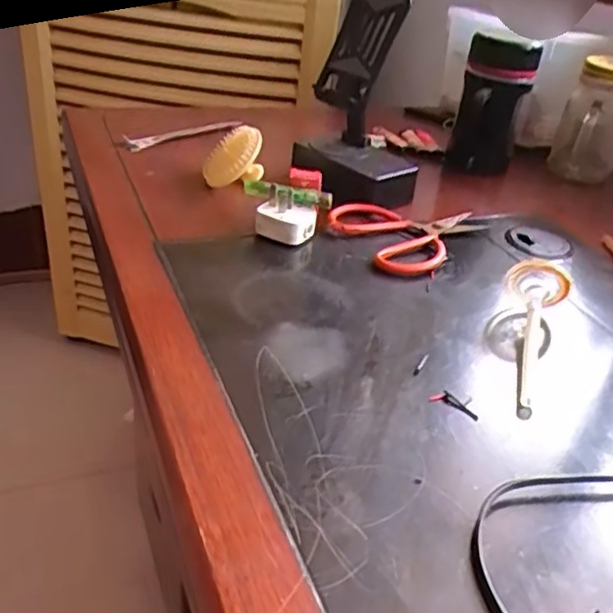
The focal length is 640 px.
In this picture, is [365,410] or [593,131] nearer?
[365,410]

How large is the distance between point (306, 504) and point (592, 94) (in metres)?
0.592

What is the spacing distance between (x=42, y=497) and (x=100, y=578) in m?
0.190

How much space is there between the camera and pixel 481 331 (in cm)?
47.0

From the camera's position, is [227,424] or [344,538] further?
[227,424]

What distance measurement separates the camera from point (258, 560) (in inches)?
11.41

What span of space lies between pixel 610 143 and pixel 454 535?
57.3cm

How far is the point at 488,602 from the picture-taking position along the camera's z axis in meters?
0.284

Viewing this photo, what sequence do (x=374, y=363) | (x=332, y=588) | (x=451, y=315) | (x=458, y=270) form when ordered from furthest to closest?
(x=458, y=270), (x=451, y=315), (x=374, y=363), (x=332, y=588)

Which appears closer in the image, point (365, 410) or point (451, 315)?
point (365, 410)

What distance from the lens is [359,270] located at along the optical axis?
52.4cm

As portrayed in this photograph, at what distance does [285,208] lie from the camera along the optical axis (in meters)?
0.548

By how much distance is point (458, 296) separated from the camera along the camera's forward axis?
20.02 inches

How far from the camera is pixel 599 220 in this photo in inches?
30.13

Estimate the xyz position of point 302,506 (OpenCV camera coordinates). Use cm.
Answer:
(-0.2, 9.9, 31.9)

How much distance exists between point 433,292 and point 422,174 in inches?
11.46

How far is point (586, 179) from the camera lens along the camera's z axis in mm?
747

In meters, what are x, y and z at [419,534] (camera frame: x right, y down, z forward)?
(0.055, 0.111, 0.311)

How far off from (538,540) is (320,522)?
109 millimetres

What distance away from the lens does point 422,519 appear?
0.319 metres

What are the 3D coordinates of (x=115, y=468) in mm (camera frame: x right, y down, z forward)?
(-366, 309, 1227)

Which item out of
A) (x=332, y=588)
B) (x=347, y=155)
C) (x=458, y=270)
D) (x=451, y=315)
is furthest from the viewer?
(x=347, y=155)

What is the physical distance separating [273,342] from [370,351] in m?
0.065
